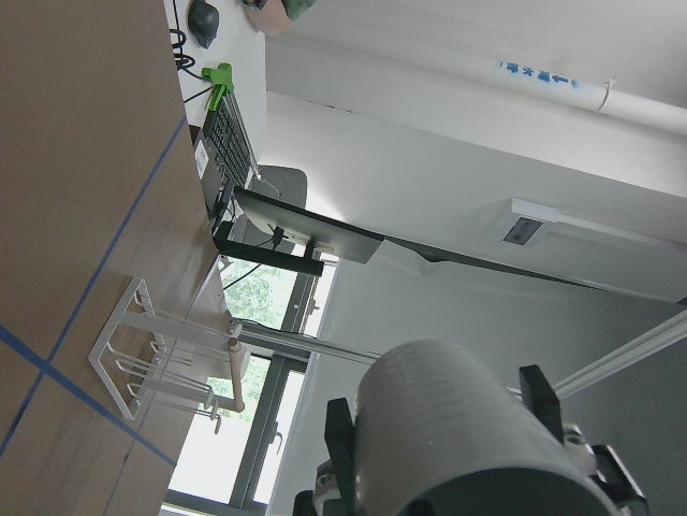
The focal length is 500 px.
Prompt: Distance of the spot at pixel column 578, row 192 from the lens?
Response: It's roughly 2421 mm from the lens.

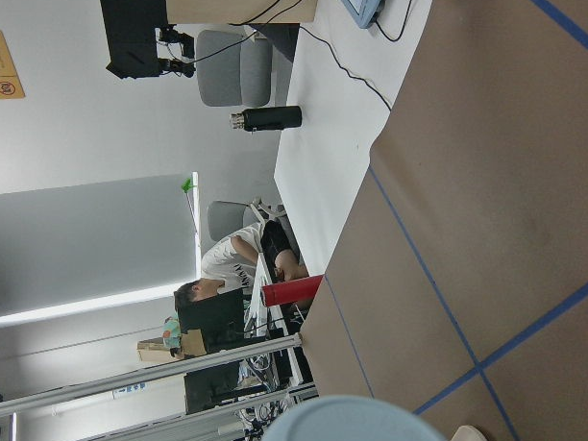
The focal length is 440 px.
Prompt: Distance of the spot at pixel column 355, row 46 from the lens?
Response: It's roughly 1030 mm from the lens.

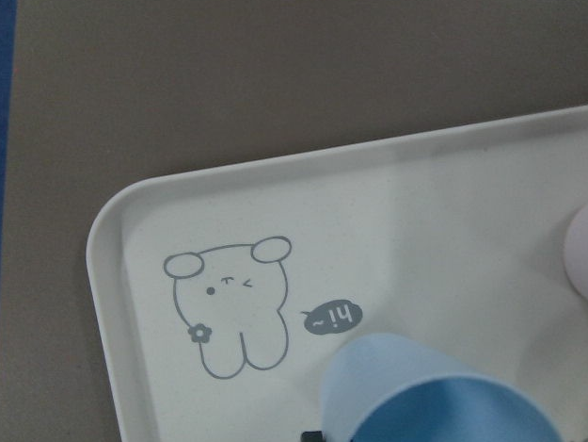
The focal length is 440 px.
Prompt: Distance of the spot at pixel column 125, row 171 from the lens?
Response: It's roughly 201 mm from the lens.

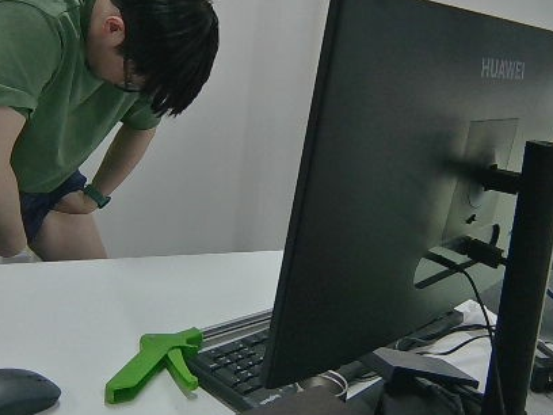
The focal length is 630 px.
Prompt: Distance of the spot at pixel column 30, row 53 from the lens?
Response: It's roughly 1074 mm from the lens.

